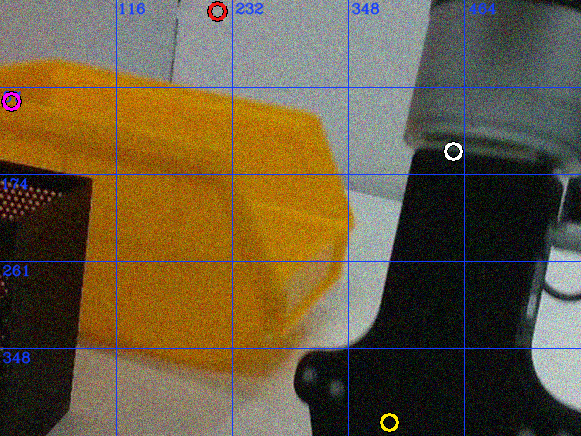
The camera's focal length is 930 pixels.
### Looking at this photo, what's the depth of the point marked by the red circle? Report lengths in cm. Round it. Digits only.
94

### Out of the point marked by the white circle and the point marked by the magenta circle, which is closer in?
point marked by the white circle

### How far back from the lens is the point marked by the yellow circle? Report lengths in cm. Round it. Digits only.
26

